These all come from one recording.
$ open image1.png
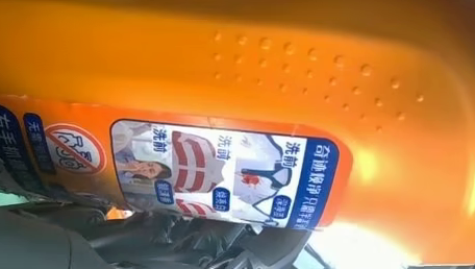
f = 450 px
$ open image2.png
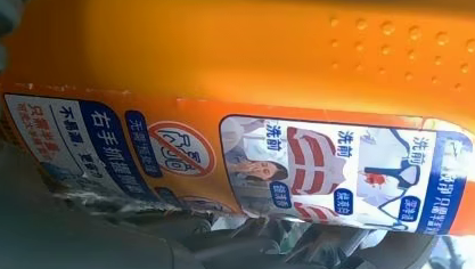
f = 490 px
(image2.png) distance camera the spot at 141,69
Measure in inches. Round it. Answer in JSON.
{"value_in": 4}

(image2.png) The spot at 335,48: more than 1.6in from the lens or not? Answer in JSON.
{"value": true}

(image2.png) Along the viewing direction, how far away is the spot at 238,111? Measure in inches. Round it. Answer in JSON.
{"value_in": 4}

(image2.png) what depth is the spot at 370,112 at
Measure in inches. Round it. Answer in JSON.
{"value_in": 4}

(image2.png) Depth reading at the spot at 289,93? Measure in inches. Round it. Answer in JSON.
{"value_in": 4}

